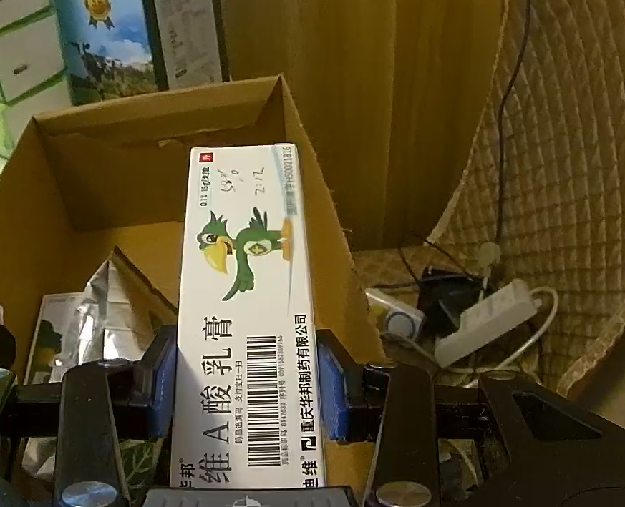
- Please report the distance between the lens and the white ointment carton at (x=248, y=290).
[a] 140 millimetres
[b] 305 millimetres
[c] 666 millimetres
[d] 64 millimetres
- a
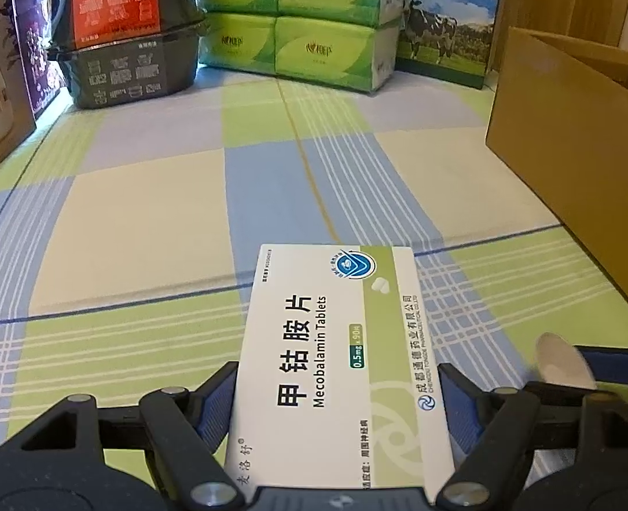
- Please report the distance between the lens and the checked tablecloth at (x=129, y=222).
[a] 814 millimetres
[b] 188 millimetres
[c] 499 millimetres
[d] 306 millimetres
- d
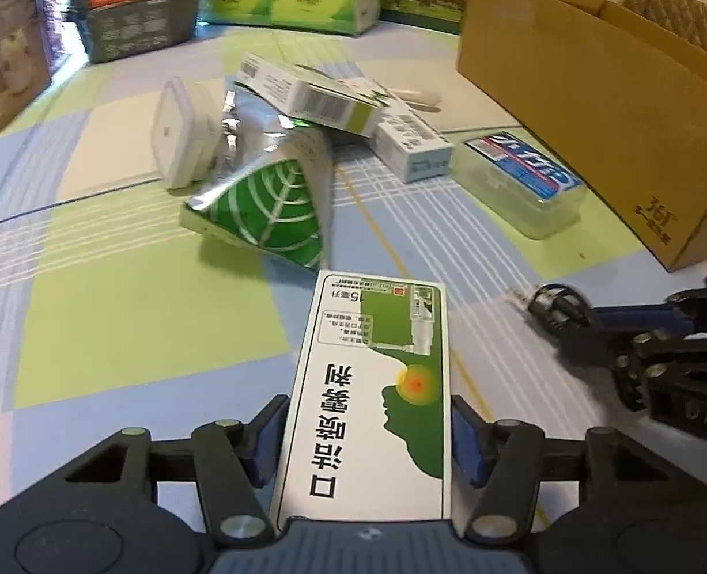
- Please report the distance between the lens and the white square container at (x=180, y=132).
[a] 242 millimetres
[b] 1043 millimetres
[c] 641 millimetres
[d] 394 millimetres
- a
